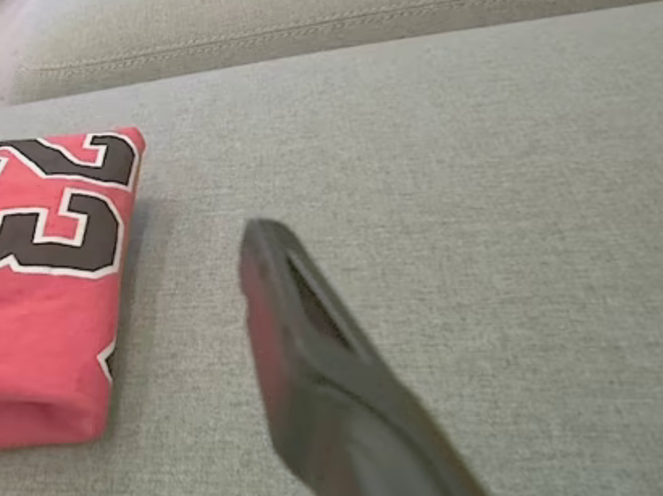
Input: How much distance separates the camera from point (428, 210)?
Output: 308 mm
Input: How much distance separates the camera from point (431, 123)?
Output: 362 mm
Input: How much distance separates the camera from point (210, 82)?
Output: 449 mm
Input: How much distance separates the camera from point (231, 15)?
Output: 613 mm
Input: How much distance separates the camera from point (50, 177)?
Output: 277 mm
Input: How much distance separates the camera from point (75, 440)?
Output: 226 mm
